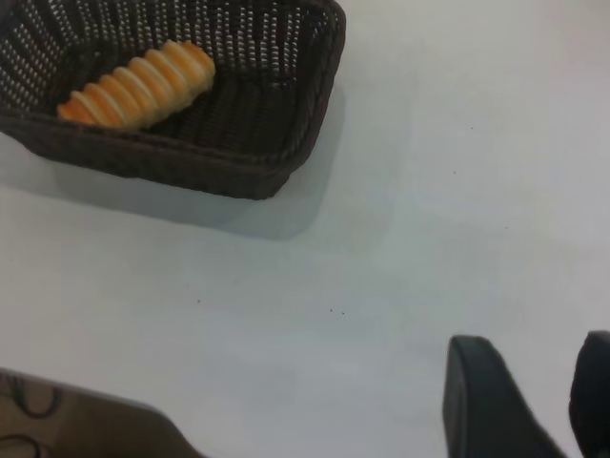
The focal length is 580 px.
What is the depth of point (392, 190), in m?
0.519
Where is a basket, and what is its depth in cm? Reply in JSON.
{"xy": [318, 86], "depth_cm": 45.9}
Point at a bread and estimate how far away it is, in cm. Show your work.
Location: (138, 84)
Opposite edges: (123, 67), (154, 123)
Apparent span = √((154 − 123)² + (123 − 67)²) = 64 px
Physical span ≈ 5.3 cm
Distance from the camera = focal length × physical span ÷ apparent span = 580 × 5.3 ÷ 64 = 48.0 cm
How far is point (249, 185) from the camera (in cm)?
45.6
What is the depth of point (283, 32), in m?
0.532
